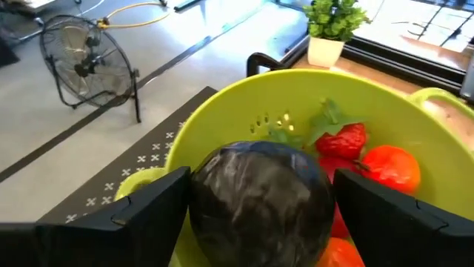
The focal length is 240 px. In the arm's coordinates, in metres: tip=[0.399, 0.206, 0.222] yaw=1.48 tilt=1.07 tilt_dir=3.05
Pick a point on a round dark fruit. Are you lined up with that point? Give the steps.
Round dark fruit: pixel (258, 188)
Going straight down, the gripper lands at: (261, 177)
Gap right in the image: about -0.004 m
Gap up in the image: about -0.016 m
Image right, in the arm's axes = (cos(yaw), sin(yaw)) = (cos(1.48), sin(1.48)) = (0.091, 0.996)
Image up, in the arm's axes = (-sin(yaw), cos(yaw)) = (-0.996, 0.091)
Move = gap right * image right + gap up * image up = -0.004 * (0.091, 0.996) + (-0.016) * (-0.996, 0.091) = (0.016, -0.005) m
New position = tip + move = (0.399, 0.206) + (0.016, -0.005) = (0.415, 0.201) m
Distance to move = sqrt(0.016^2 + (-0.005)^2) = 0.017 m
Lined up (within 0.02 m)? 0.017 < 0.02, so yes
